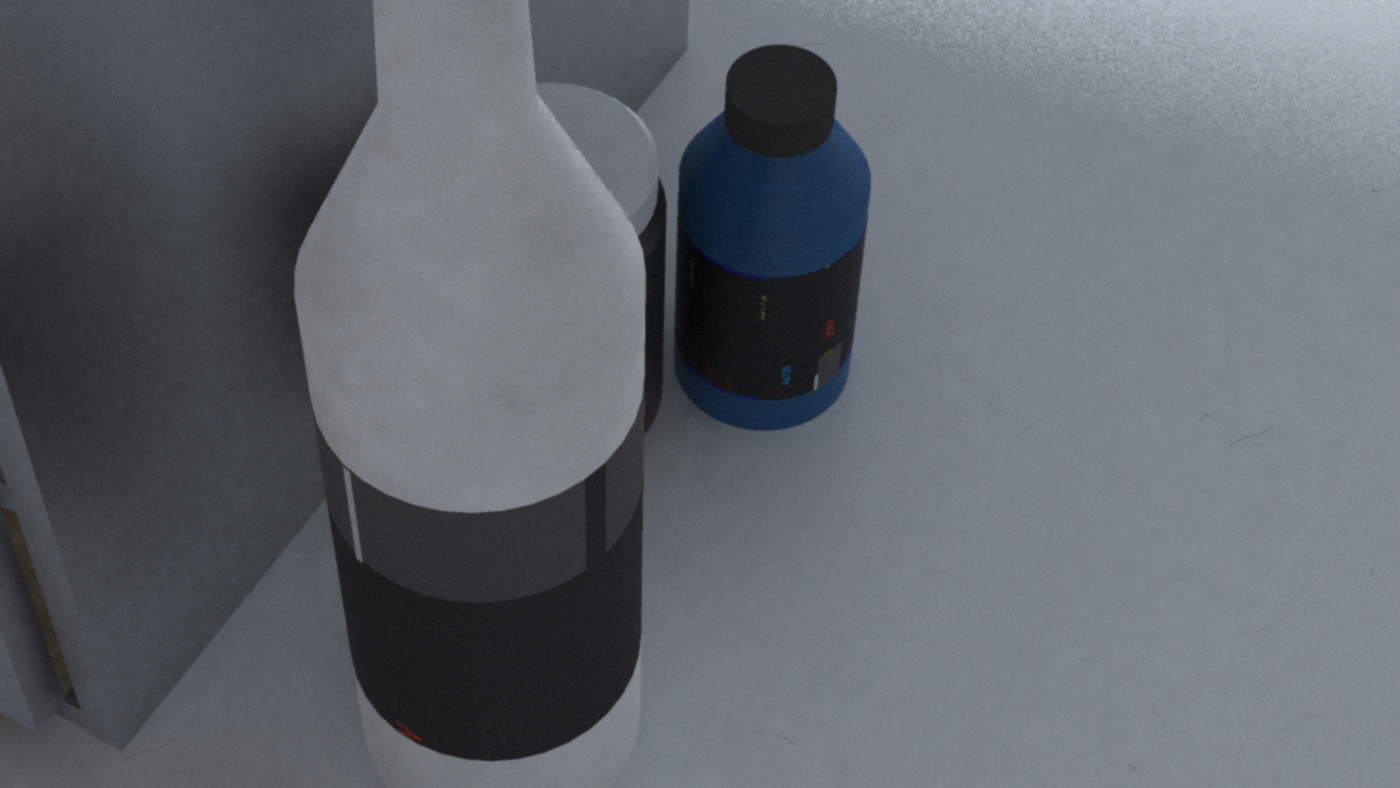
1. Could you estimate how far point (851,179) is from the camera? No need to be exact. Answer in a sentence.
From the look of it, point (851,179) is 70 centimetres from the camera.
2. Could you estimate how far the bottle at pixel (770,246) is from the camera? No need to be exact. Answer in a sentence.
From the look of it, the bottle at pixel (770,246) is 69 centimetres from the camera.
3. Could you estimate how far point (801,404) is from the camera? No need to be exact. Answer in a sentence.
From the look of it, point (801,404) is 75 centimetres from the camera.
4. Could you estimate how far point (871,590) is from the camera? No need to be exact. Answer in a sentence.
From the look of it, point (871,590) is 72 centimetres from the camera.
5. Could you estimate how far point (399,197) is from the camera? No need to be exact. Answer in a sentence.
From the look of it, point (399,197) is 51 centimetres from the camera.
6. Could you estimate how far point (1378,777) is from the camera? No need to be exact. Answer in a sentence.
From the look of it, point (1378,777) is 69 centimetres from the camera.
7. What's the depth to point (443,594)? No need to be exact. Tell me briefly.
Point (443,594) lies at roughly 58 centimetres from the camera.
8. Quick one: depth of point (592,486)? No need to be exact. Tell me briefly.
Point (592,486) appears at a camera distance of 57 centimetres.
